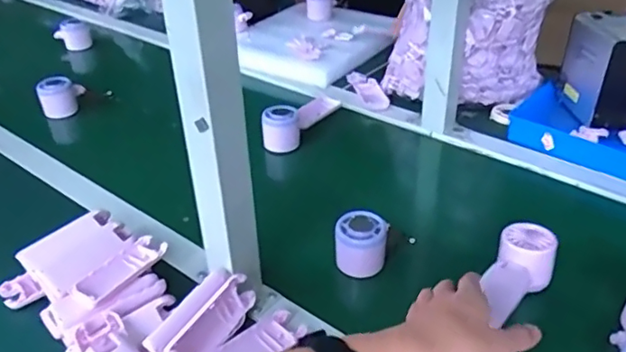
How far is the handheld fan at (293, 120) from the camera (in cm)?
88.4
